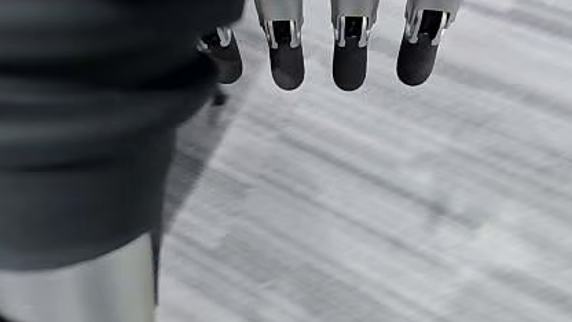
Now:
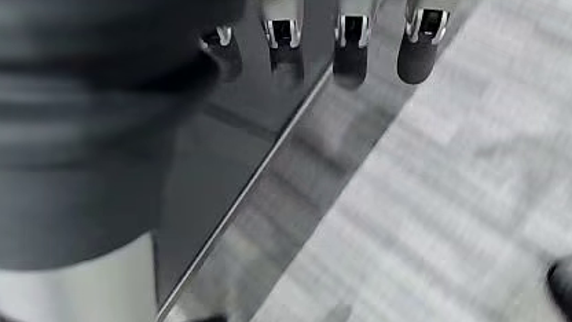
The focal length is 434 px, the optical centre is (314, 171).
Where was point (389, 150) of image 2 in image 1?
hidden
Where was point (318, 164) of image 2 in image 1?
hidden
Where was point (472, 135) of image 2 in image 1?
[220, 231]
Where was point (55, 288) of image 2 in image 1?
on the gripper
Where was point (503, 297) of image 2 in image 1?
out of view
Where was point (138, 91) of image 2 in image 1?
on the gripper
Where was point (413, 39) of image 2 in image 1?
on the gripper
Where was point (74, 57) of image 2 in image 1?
on the gripper
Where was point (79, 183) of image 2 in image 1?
on the gripper
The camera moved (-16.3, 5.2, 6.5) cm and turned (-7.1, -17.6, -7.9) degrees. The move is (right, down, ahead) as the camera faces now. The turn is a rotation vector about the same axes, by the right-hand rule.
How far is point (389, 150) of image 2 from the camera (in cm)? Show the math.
In image 1: hidden, so can't triangulate
Depth ~ 65.7 cm
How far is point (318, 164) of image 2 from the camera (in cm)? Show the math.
In image 1: hidden, so can't triangulate
Depth ~ 69.9 cm
